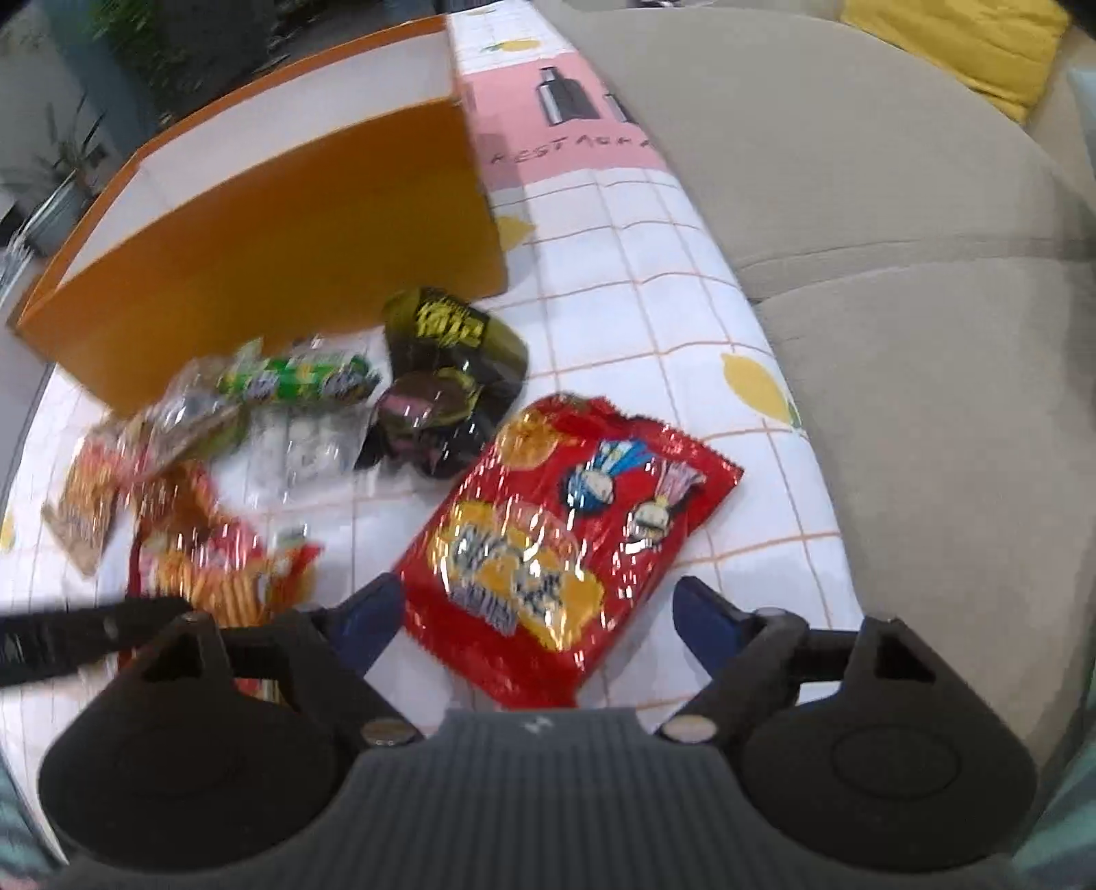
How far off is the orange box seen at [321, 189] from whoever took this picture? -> About 184 mm.
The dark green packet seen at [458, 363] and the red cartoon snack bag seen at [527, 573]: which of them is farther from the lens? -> The dark green packet.
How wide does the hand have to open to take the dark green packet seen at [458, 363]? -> About 55 mm.
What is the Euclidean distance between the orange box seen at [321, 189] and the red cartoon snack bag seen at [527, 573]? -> About 178 mm.
